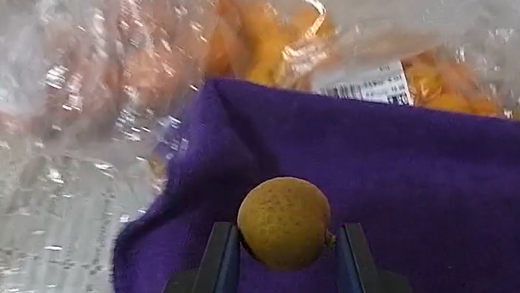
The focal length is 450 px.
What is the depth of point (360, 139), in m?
0.238
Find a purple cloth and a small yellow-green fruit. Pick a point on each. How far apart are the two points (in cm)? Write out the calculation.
Purple cloth: at (495, 216), depth ≈ 23.3 cm
Small yellow-green fruit: at (283, 220), depth ≈ 11.5 cm
Difference in the image plane ≈ 12.5 cm
Depth difference = 23.3 - 11.5 = 11.8 cm
Straight-line distance = √(difference in the image plane² + depth difference²) = √(12.5² + 11.8²) = 17.2 cm
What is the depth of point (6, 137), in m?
0.218
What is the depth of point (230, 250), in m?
0.106
